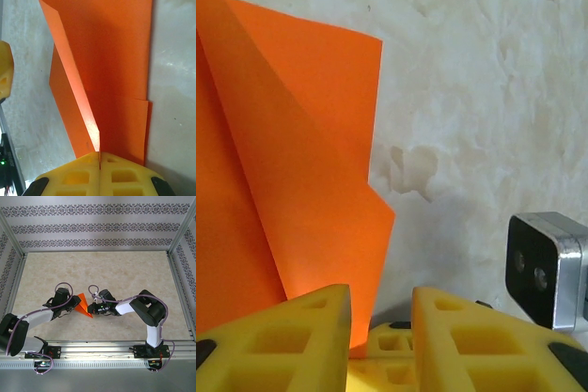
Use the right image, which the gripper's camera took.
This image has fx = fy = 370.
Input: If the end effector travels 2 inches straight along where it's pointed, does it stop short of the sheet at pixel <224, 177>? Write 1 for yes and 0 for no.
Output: 0
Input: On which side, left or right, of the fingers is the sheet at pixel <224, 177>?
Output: Going by the photo, left.
